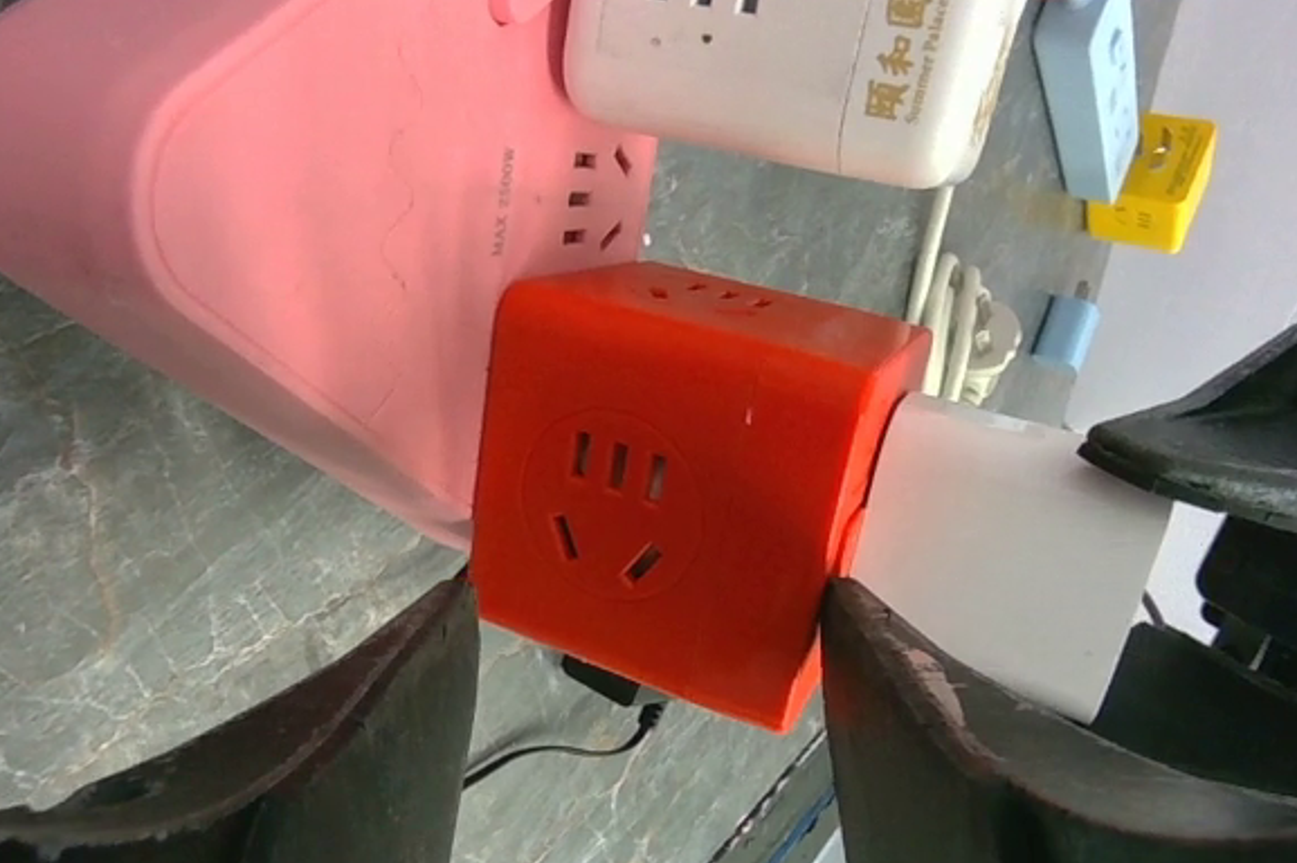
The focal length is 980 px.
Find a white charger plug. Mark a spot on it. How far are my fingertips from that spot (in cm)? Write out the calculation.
Where the fingertips would meet: pixel (643, 594), depth ≈ 14.9 cm
White charger plug: pixel (803, 48), depth ≈ 12.6 cm
Forward = object depth − fingertip depth = 12.6 − 14.9 = -2.3 cm
Right of the fingertips ≈ 2.1 cm
Down from the fingertips ≈ -7.4 cm
Total distance = √(forward² + right² + down²) = √((-2.3)² + 2.1² + (-7.4)²) = 8.0 cm
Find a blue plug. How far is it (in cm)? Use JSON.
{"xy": [1086, 43], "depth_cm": 41.3}
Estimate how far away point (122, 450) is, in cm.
14.8
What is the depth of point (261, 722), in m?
0.09
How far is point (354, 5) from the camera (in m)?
0.10
